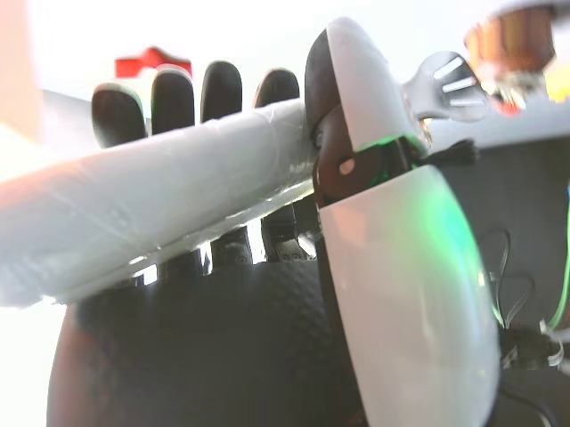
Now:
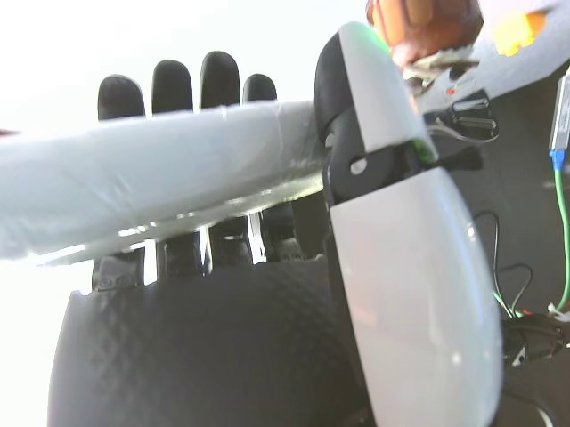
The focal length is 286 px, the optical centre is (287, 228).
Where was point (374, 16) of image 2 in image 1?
[472, 38]
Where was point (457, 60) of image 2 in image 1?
[530, 80]
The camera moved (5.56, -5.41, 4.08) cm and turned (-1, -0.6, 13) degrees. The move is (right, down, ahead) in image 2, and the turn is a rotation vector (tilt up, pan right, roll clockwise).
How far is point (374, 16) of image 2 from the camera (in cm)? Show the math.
Match in image 1: (472, 38)
Lens distortion: too large to triangulate
Estimated depth ≈ 16.1 cm
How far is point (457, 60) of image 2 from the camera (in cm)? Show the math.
Match in image 1: (530, 80)
Lens distortion: too large to triangulate
Estimated depth ≈ 14.4 cm
